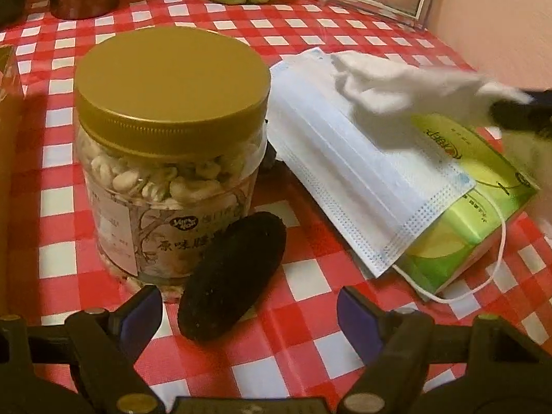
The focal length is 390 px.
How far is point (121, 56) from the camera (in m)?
0.17
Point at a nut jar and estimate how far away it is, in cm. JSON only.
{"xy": [170, 103], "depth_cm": 15.2}
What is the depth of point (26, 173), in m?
0.29
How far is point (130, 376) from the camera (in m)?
0.07
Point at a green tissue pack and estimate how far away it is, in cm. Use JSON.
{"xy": [467, 229], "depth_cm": 19.9}
